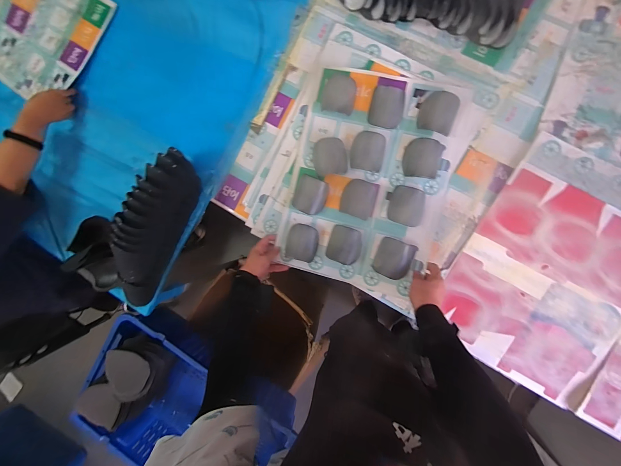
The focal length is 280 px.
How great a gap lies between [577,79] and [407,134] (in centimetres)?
39.6

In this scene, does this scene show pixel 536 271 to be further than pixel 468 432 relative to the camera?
Yes

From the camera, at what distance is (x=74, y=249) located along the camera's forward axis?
0.813 meters

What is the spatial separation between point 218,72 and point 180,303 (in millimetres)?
1261

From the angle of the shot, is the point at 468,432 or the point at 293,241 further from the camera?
the point at 293,241

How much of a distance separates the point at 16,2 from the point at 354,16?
1.099m

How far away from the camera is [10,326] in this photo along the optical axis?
1.093 meters

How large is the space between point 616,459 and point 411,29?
5.348ft

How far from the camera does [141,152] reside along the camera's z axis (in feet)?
2.758

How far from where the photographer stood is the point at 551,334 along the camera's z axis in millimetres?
676

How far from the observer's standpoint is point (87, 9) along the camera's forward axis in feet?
2.806

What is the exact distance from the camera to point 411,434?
1.186ft

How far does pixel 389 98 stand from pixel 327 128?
0.169 metres

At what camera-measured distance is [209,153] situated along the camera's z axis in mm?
800

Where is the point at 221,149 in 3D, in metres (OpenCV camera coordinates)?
(-0.255, -0.240, 0.794)

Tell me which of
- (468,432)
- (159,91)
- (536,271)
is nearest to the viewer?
(468,432)

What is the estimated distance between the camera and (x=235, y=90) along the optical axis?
771 millimetres

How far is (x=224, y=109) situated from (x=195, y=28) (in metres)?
0.252

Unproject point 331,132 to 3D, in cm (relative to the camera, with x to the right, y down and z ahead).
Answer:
(5.6, -26.8, 73.8)

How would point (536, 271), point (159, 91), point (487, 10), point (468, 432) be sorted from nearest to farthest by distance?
point (468, 432)
point (487, 10)
point (536, 271)
point (159, 91)

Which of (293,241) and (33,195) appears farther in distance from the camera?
(33,195)

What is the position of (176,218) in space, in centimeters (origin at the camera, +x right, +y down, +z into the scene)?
(-35.3, -3.8, 72.6)

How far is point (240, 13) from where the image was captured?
0.762m
